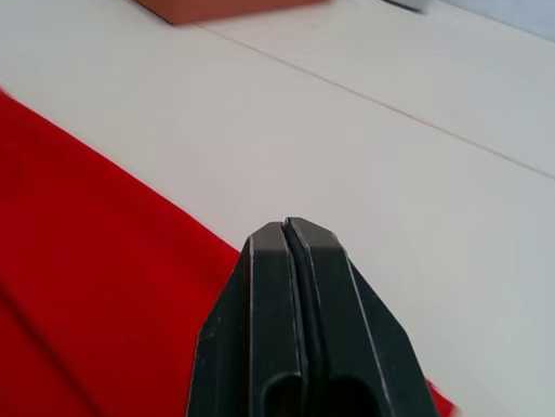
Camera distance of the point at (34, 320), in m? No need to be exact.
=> 0.12 meters from the camera.
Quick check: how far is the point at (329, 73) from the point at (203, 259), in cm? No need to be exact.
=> The distance is about 20 centimeters.
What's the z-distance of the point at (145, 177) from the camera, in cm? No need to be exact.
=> The point at (145, 177) sits about 18 centimeters away.
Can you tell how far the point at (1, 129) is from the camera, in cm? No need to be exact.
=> I'd say 17 centimeters.
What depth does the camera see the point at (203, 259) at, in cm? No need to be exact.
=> Close to 14 centimeters.
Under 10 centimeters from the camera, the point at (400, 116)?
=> no
